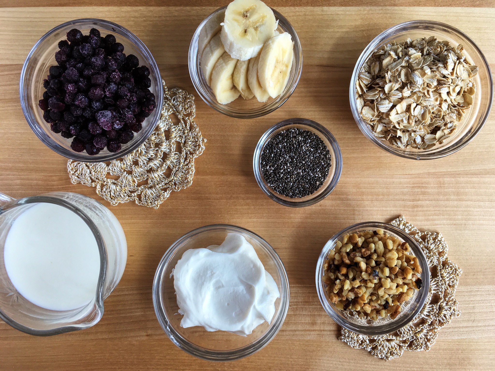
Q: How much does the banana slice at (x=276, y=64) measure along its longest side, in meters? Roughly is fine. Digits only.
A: 0.04
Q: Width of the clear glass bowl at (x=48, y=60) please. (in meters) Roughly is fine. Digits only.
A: 0.10
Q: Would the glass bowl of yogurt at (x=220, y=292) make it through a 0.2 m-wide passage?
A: Yes.
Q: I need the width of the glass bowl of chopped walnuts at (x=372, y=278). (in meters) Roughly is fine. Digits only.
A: 0.08
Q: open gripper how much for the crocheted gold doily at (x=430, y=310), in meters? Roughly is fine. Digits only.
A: 0.10
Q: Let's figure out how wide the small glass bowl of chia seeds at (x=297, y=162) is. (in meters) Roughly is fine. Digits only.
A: 0.06
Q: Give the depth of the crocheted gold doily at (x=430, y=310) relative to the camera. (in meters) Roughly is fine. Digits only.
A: 0.30
